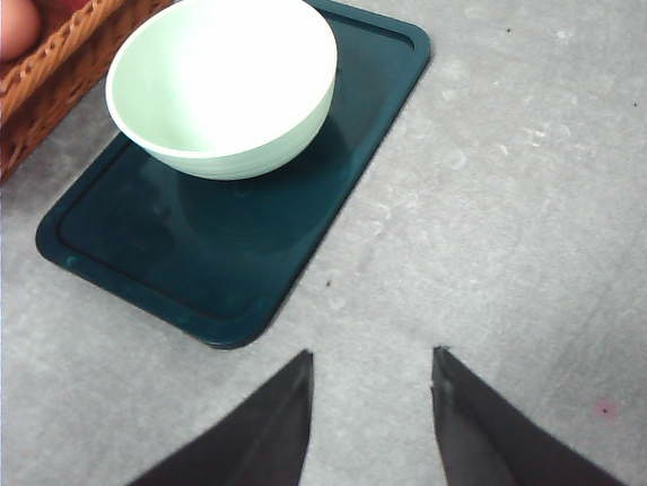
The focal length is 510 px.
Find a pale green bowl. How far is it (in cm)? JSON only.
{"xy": [219, 85], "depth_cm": 34.4}
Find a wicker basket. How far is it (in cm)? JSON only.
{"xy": [49, 80], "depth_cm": 33.3}
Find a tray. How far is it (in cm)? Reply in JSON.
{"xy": [209, 254], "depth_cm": 30.3}
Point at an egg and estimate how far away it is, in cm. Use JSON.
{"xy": [18, 11], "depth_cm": 36.3}
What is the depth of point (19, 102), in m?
0.29
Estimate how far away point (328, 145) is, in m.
0.34
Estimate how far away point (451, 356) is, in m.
0.12
